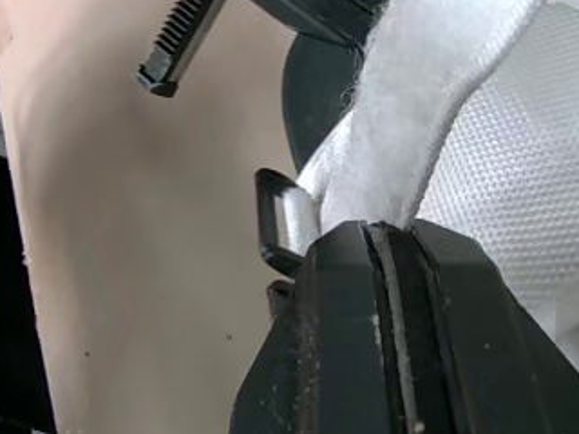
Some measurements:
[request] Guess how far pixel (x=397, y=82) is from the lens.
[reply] 8.8 cm
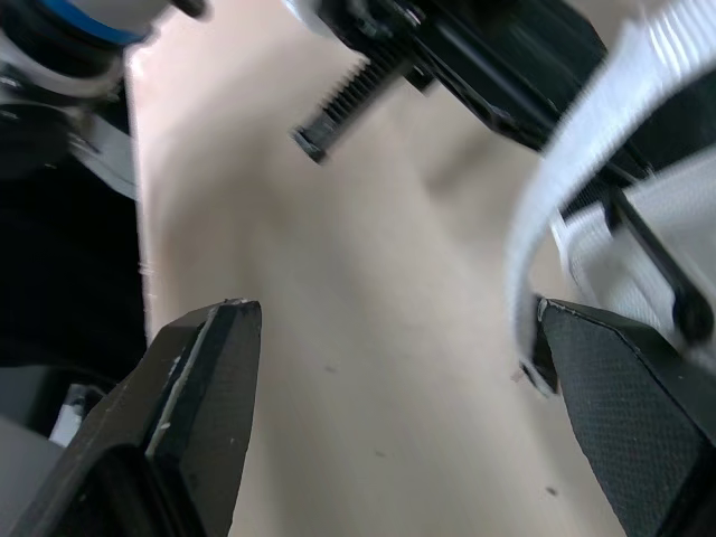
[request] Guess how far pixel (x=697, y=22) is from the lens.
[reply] 6.3 cm
